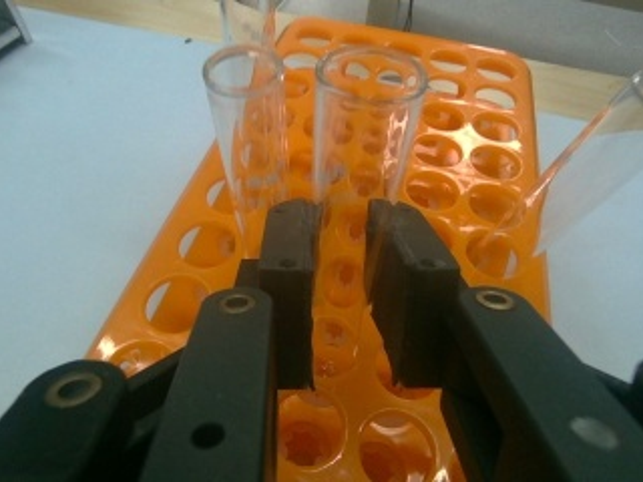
- how far away is the surface at <459, 338> from the camera in this shot
[centimetres] No need to be exact.
- 7 cm
- how far away is the surface at <549, 179> from the camera in this shot
[centimetres] No need to be exact.
- 11 cm
- how far away is the surface at <310, 410> from the camera in this shot
[centimetres] No need to be exact.
- 11 cm
